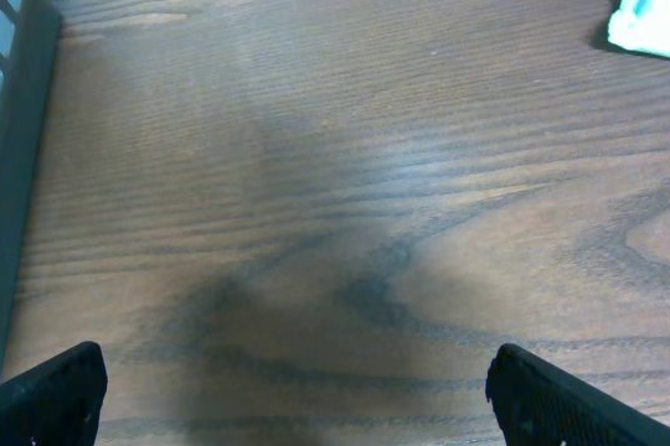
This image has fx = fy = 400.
Operator: Which way, and how far, should the hand shift sideways to be centered on the pale green packet in millimetres? Use signs: + is right.
Robot: +195
Operator: how far is the pale green packet off the gripper line vertically in the hand cam
Report lengths in millimetres. Use signs: + is down.
Robot: -72
Operator: Give the along-axis distance from the fingertip plane to the pale green packet. Report lengths in millimetres.
Robot: 174
